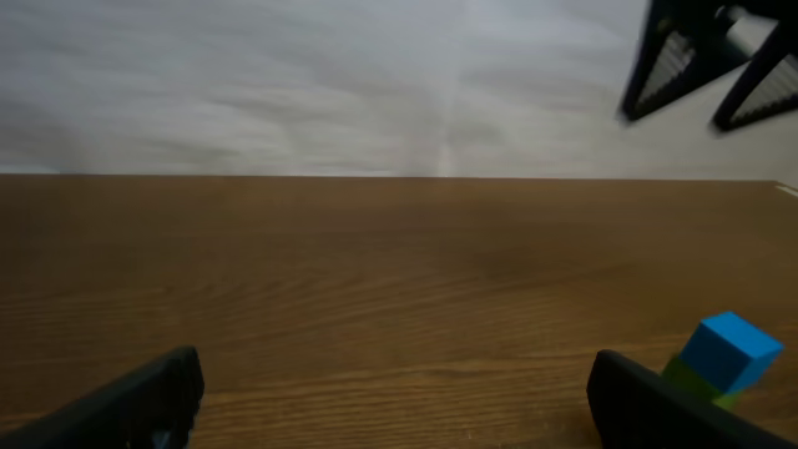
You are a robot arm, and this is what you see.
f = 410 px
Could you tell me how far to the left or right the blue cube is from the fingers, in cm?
right 17.7 cm

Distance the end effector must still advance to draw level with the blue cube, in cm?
10.4 cm

